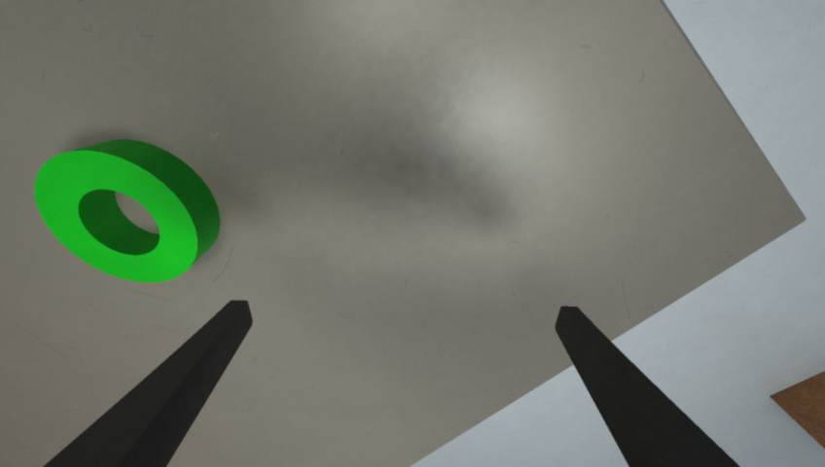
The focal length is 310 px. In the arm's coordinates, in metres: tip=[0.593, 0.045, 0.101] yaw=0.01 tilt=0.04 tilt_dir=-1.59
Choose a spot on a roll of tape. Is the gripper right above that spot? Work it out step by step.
Roll of tape: at (106, 223)
Going straight down, the gripper lands at: (407, 236)
Offset right in the image ≈ -0.139 m
Offset up in the image ≈ 0.008 m
Image right, in the arm's axes = (cos(yaw), sin(yaw)) = (cos(0.01), sin(0.01)) = (1.000, 0.010)
Image up, in the arm's axes = (-sin(yaw), cos(yaw)) = (-0.010, 1.000)
Move = offset right × image right + offset up × image up = -0.139 × (1.000, 0.010) + 0.008 × (-0.010, 1.000) = (-0.139, 0.007) m
New position = tip + move = (0.593, 0.045) + (-0.139, 0.007) = (0.454, 0.052) m
Length of the move = √((-0.139)² + 0.007²) = 0.139 m
Lined up (within 0.02 m)? 0.139 ≥ 0.02, so no
